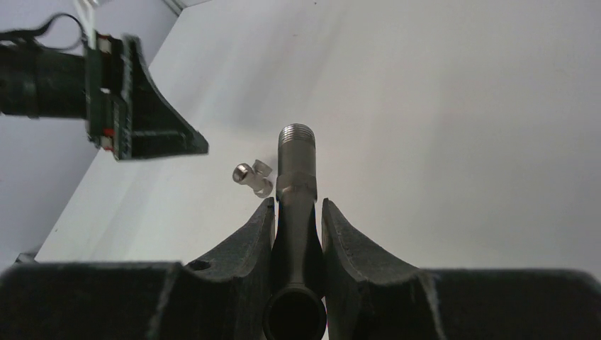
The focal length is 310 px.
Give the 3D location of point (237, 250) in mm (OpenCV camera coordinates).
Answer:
(-19, 23, 86)

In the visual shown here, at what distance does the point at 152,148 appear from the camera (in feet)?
0.89

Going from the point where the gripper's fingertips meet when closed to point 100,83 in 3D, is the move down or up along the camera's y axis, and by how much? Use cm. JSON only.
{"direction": "up", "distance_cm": 8.6}

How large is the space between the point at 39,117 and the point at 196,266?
26.7cm

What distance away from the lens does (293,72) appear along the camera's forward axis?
1.591 feet

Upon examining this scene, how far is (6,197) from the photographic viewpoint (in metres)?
0.62

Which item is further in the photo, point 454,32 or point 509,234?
point 454,32

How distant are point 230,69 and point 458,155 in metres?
0.44

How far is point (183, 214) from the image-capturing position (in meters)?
0.46

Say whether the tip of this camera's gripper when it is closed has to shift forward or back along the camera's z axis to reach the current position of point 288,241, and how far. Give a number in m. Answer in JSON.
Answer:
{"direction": "back", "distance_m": 0.032}

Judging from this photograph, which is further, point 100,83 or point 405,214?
point 405,214

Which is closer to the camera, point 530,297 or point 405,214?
point 530,297

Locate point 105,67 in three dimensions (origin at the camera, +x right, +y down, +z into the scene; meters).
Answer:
(-0.159, -0.082, 0.243)

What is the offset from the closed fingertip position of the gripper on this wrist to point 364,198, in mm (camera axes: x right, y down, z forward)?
(69, 14, 186)

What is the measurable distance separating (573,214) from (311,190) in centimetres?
24.1

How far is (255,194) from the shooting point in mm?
412

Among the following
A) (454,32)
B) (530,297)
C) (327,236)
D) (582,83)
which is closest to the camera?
(530,297)

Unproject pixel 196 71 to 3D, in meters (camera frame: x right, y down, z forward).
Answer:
(-0.221, -0.205, 0.633)

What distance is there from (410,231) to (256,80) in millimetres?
361

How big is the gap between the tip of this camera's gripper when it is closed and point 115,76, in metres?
0.20

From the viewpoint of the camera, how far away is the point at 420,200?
306 millimetres

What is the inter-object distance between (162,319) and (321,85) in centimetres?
43.6

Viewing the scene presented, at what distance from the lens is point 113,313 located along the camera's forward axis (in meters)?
0.03

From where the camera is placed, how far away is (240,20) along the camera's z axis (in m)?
0.64

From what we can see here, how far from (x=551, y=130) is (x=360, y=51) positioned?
25.4 centimetres

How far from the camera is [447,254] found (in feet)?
0.90

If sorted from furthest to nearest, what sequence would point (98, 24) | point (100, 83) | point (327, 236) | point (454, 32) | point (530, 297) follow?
1. point (98, 24)
2. point (454, 32)
3. point (100, 83)
4. point (327, 236)
5. point (530, 297)
